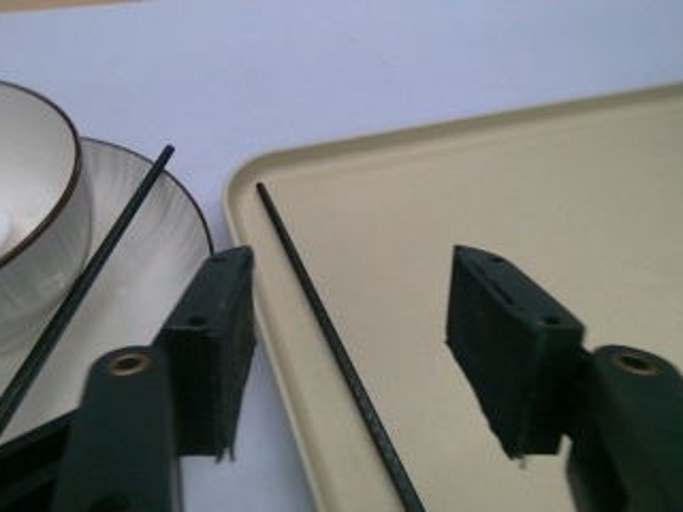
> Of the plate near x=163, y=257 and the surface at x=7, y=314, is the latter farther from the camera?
No.
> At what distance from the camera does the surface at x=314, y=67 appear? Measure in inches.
It's about 12.8 inches away.
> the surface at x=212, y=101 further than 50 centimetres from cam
No.
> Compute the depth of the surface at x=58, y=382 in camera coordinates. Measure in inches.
Looks like 6.5 inches.
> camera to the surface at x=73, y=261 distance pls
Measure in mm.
Approximately 148 millimetres.
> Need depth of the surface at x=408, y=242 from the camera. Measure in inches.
It's 9.1 inches away.
